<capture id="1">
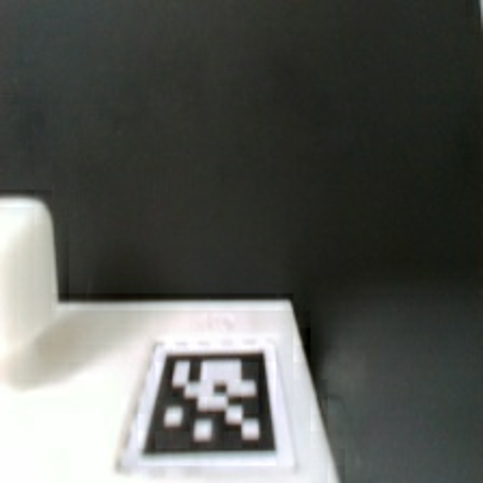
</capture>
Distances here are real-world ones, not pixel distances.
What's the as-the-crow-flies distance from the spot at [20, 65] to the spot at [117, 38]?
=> About 2.3 centimeters.
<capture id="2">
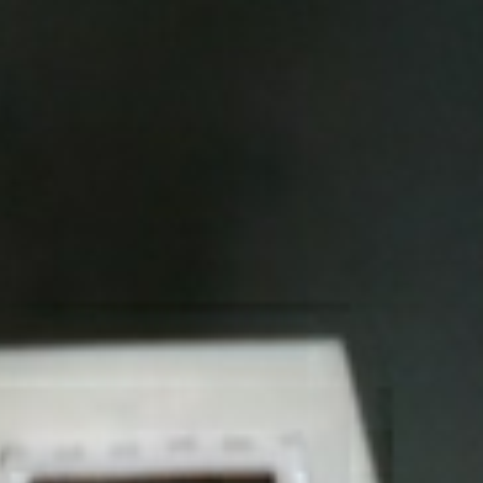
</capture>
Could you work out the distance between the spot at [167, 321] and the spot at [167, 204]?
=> About 1.1 centimeters.
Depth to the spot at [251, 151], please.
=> About 12.9 centimeters.
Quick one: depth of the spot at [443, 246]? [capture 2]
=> About 13.1 centimeters.
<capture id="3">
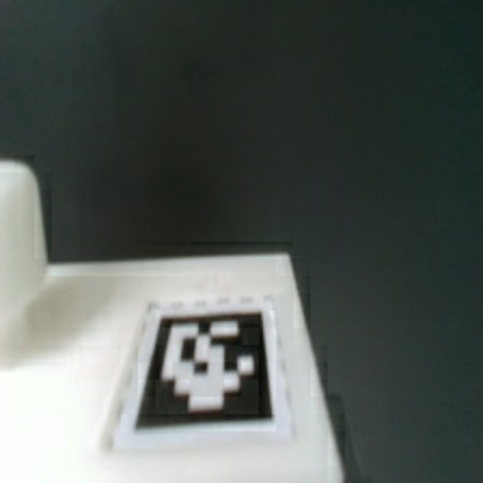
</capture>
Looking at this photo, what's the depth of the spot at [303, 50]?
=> About 14.5 centimeters.
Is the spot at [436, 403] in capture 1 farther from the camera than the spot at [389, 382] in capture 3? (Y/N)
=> N.
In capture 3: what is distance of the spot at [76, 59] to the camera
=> About 13.9 centimeters.
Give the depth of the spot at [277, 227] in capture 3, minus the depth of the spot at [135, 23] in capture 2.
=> 3.0 centimeters.
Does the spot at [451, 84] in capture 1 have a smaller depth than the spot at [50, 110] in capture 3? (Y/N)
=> Y.
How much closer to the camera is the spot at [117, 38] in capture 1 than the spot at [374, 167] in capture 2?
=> 5.1 centimeters.
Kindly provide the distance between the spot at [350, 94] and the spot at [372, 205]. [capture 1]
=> About 1.6 centimeters.
